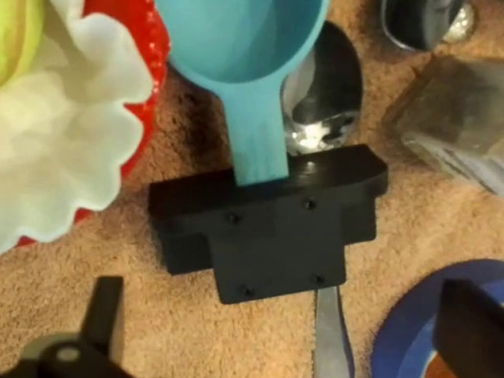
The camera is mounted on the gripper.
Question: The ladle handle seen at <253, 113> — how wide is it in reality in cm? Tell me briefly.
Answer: The ladle handle seen at <253, 113>: about 2 centimeters.

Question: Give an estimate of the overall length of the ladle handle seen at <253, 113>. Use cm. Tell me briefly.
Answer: Around 4 centimeters long.

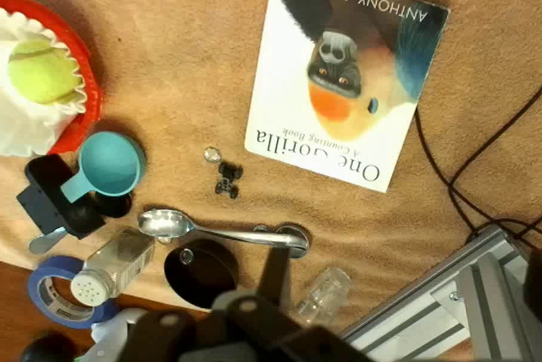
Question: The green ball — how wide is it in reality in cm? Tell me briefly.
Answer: The green ball: about 6 centimeters.

